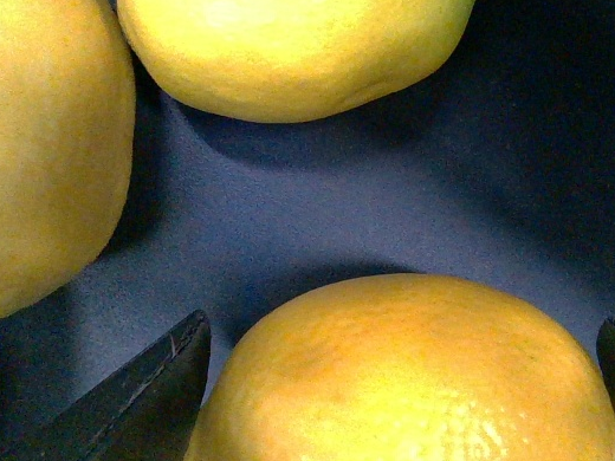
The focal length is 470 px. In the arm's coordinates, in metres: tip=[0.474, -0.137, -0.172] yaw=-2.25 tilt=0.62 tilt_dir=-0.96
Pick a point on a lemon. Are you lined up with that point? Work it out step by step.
Lemon: pixel (412, 385)
Where the gripper would land if it went straight down: (401, 331)
Offset right in the picture ≈ -0.006 m, ignoring height (the point only appears right of the landing spot because of the viewpoint)
Offset up in the picture ≈ -0.005 m
Picture right, in the arm's axes = (cos(yaw), sin(yaw)) = (cos(-2.25), sin(-2.25)) = (-0.628, -0.778)
Picture up, in the arm's axes = (-sin(yaw), cos(yaw)) = (0.778, -0.628)
Move = offset right * picture right + offset up * picture up = -0.006 * (-0.628, -0.778) + (-0.005) * (0.778, -0.628) = (0.000, 0.008) m
Target = tip + move = (0.474, -0.137) + (0.000, 0.008) = (0.474, -0.129) m
Distance to move = sqrt(0.000^2 + 0.008^2) = 0.008 m
Lined up (within 0.02 m)? 0.008 < 0.02, so yes
